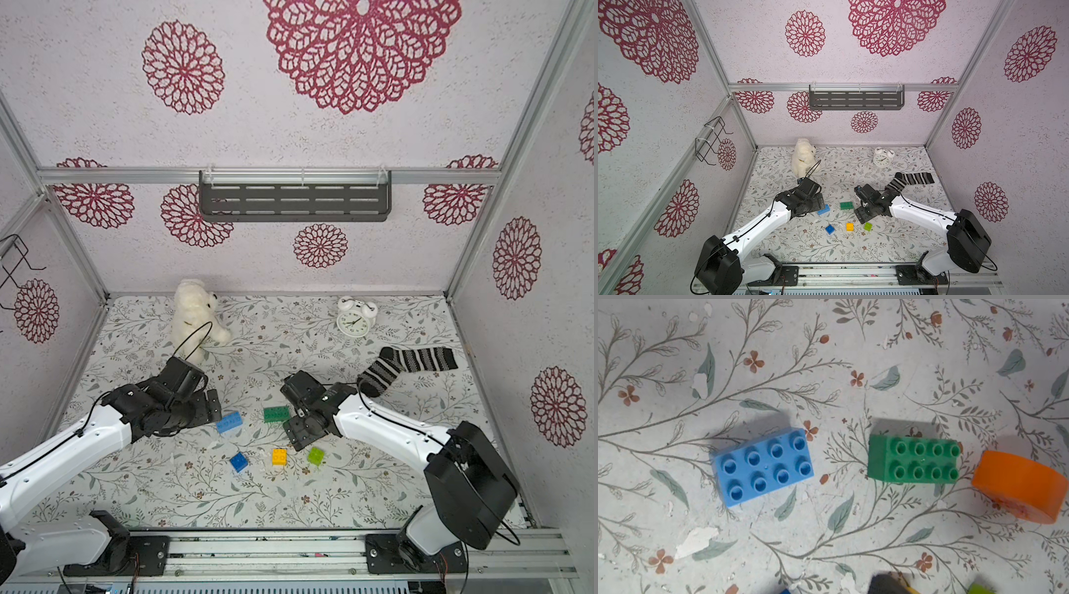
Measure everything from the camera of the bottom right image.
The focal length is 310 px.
Tell me the depth offset from pixel column 903, row 407 to pixel column 1022, row 548. Give it in centimetres. Leave out the unit. -> 7.5
Estimate depth: pixel column 998, row 497. Give it in centimetres. Leave out the unit. -> 31.2
What's the depth of pixel column 990, row 573 in this frame in centimetres? Leave out the unit. -> 32.9
Is it more than 50 cm from the camera to pixel column 1024, row 591? True or false? -> false
distance from pixel column 952, row 437 to pixel column 1024, row 591 in centimetres? Leave out the unit. -> 15.1
Roughly how far is pixel column 998, row 497 from pixel column 990, row 573 in the actual scene in centimetres? Leave out the unit. -> 6.6
How far is pixel column 903, row 407 to pixel column 792, row 327 in centimetres? Leave out the unit. -> 10.9
